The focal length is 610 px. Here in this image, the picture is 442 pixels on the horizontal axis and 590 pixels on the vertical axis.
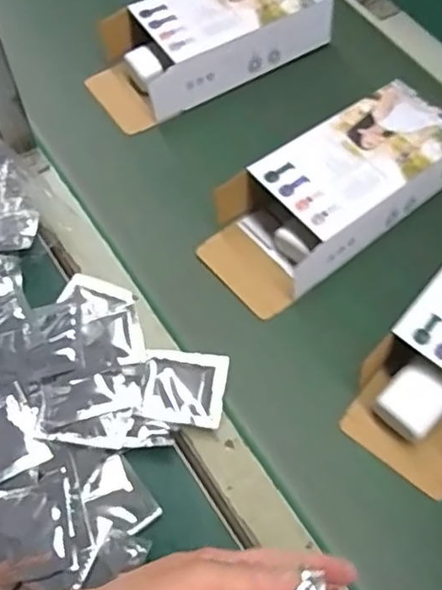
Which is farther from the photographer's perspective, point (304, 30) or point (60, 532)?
point (304, 30)

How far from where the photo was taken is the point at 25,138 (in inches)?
23.54

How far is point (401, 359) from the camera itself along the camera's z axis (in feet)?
1.573

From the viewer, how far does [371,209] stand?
51.9cm

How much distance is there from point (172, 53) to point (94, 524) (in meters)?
0.446

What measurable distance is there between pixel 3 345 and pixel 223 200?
0.224 m

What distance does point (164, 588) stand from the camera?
31.6cm

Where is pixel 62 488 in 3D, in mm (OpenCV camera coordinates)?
(-112, 137, 426)

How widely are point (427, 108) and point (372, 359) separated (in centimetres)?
26.6

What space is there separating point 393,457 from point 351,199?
217 mm

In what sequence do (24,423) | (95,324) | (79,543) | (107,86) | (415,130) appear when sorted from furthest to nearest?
(107,86) > (415,130) > (95,324) > (24,423) > (79,543)

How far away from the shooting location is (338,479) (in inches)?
24.62

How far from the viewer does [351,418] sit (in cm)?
47.0

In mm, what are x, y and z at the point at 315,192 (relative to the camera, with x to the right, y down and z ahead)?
(81, -87, 523)

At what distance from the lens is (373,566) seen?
21.75 inches

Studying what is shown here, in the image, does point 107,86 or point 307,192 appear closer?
point 307,192

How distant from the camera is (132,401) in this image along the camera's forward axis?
0.454m

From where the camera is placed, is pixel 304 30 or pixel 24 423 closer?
pixel 24 423

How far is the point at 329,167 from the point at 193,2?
255 millimetres

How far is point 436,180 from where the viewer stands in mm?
569

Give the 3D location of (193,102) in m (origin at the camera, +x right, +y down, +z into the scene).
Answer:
(-0.028, -0.198, 0.649)

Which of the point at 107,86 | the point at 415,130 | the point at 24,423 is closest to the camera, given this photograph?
the point at 24,423

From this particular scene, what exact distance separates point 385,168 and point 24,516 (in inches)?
16.01
